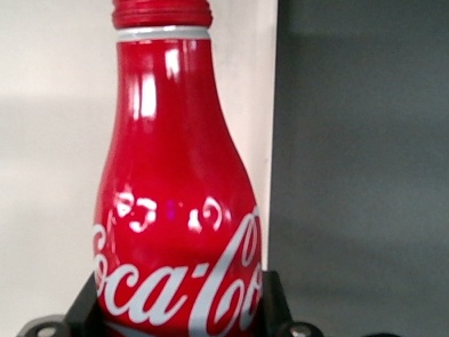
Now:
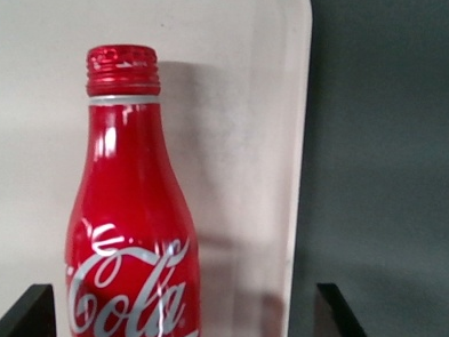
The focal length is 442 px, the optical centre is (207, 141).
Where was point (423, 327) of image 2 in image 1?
[382, 211]
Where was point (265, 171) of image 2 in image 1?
[244, 86]
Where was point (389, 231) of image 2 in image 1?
[352, 132]
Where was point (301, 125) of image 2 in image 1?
[273, 42]
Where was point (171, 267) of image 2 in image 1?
moved
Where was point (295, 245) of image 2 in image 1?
[272, 148]
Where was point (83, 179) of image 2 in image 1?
moved
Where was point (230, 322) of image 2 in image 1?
hidden
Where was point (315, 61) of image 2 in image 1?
out of view
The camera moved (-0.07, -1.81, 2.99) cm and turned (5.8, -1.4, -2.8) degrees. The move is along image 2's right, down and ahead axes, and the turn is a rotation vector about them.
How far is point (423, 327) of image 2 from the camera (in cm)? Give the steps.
In image 1: (382, 211)
Lens distortion: small
Corrected for the turn = (382, 211) rotated by (-5.8, 1.4, 2.8) degrees = (394, 268)
Parallax in y = 268 − 327 = -59 px
Pixels from centre = 268 − 141 = 127 px
Depth = (focal length × move down − pixels from centre × move ahead) / parallax = (442 × (-1.81) − 127 × 2.99) / (-59) = (-800.02 − 379.73) / (-59) = -1179.75 / (-59) = 20.0 cm
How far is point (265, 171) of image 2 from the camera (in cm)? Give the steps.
In image 1: (244, 86)
Lens distortion: small
Corrected for the turn = (244, 86) rotated by (-5.8, 1.4, 2.8) degrees = (256, 133)
Parallax in y = 133 − 171 = -38 px
Pixels from centre = 133 − 141 = -8 px
Depth = (focal length × move down − pixels from centre × move ahead) / parallax = (442 × (-1.81) − (-8) × 2.99) / (-38) = (-800.02 − (-23.92)) / (-38) = -776.1 / (-38) = 20.4 cm
